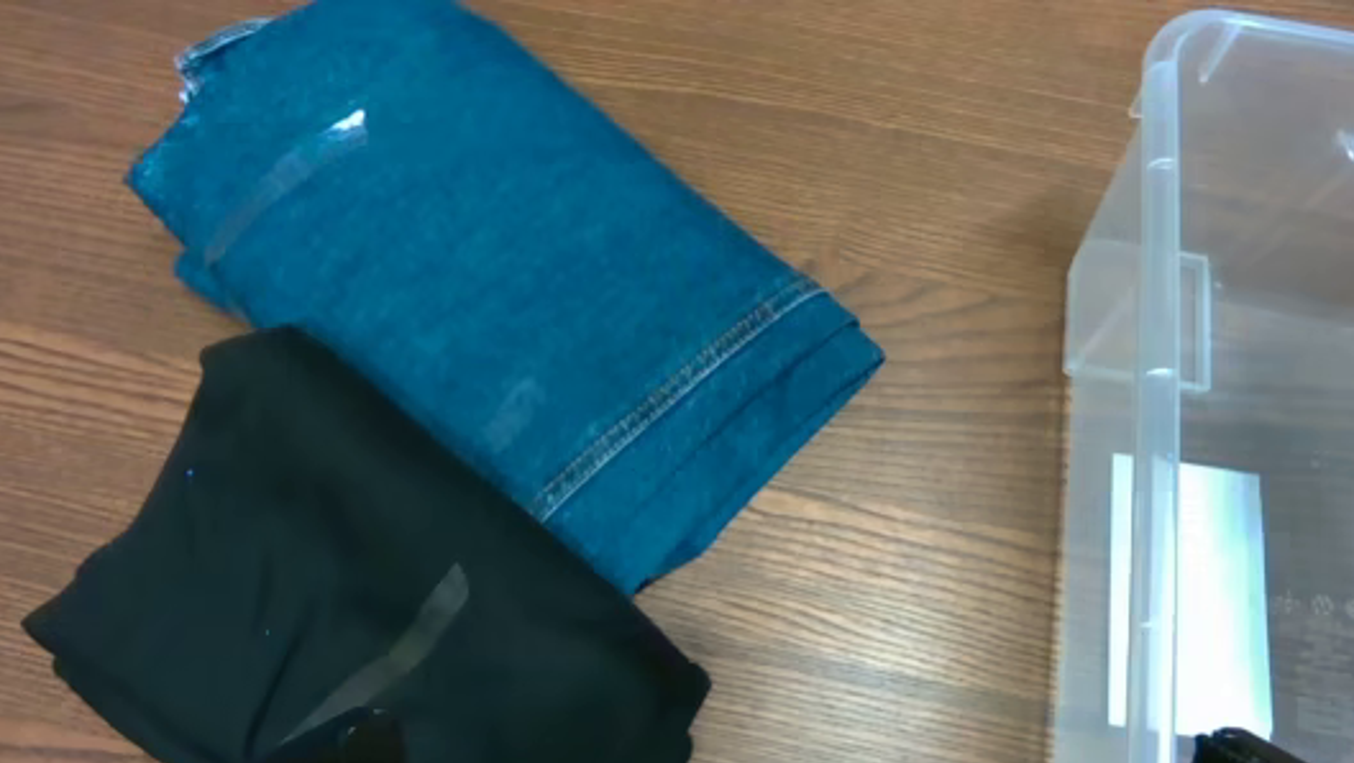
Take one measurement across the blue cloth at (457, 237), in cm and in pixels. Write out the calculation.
Actual size ≈ 31.5 cm
Endpoints: (198, 52), (779, 467)
Size in the image = √((779 − 198)² + (467 − 52)²) = 714 px
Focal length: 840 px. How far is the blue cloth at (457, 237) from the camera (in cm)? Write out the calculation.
Depth = focal length × actual size ÷ size in the image = 840 × 31.5 ÷ 714 = 37.1 cm
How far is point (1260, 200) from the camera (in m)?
0.37
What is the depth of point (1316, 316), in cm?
42.3
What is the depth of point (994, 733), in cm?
35.3
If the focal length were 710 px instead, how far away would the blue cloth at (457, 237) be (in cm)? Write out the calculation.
Depth = focal length × actual size ÷ size in the image = 710 × 31.5 ÷ 714 = 31.3 cm
